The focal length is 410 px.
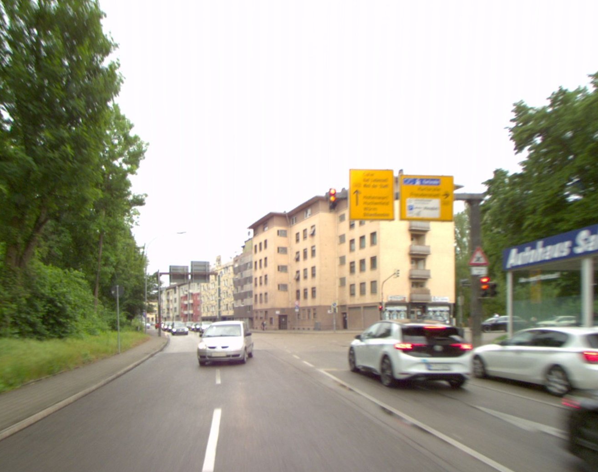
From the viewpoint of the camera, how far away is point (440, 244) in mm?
53527

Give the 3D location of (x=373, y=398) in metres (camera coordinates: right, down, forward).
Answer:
(1.56, 3.37, 8.39)

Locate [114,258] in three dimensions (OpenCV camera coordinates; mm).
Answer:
(-14908, 1746, 32259)

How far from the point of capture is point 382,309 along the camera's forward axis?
48.4 meters

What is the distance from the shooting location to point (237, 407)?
7.27 m

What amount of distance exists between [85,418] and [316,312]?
51.9m

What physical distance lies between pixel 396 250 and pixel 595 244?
117 ft

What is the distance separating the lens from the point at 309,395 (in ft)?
28.0

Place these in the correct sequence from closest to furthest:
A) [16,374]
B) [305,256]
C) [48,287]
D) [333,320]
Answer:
1. [16,374]
2. [48,287]
3. [333,320]
4. [305,256]

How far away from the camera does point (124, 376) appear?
11904 millimetres

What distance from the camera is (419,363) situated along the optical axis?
858 centimetres

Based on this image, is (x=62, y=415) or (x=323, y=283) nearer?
(x=62, y=415)

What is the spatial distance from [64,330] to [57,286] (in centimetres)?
217

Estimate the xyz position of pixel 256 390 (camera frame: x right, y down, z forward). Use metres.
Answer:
(-0.99, 3.57, 9.11)

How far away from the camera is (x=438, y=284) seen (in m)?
52.4

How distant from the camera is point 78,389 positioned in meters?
8.88

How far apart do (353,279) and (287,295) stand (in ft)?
44.6

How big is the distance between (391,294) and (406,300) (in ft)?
7.62

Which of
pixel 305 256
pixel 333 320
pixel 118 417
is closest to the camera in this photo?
pixel 118 417

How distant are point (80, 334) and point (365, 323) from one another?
1413 inches

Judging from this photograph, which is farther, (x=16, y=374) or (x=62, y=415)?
(x=16, y=374)

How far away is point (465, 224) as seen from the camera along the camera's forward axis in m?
63.7

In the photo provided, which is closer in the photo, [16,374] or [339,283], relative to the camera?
[16,374]
